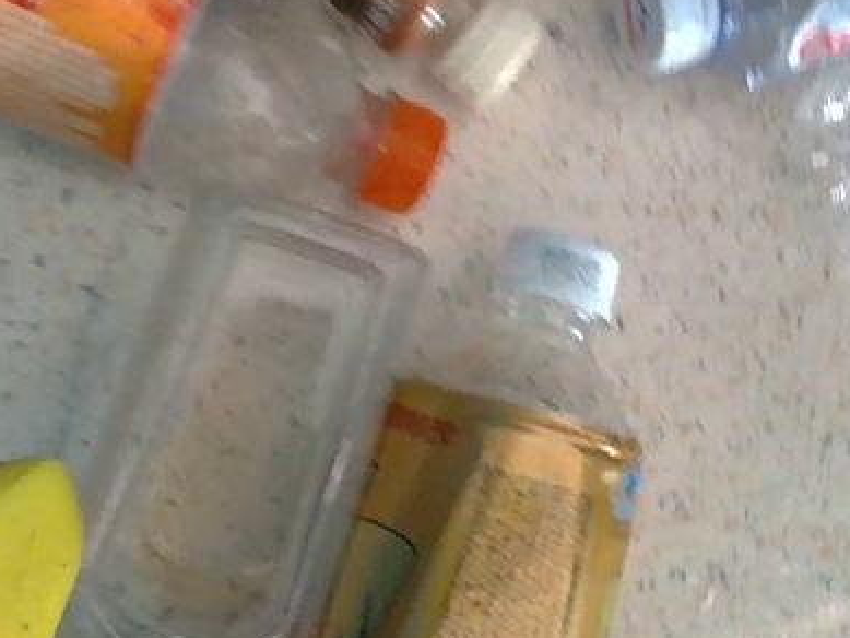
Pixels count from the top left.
Looking at the gripper, you'd find the orange-label bottle located at column 158, row 66 off to the left in this shot.
Carrying the gold-label bottle located at column 494, row 549 to the orange-label bottle located at column 158, row 66 means a horizontal move to the left in the frame.
The way the gold-label bottle located at column 494, row 549 must go, vertically in the frame, to land at the orange-label bottle located at column 158, row 66 is up.
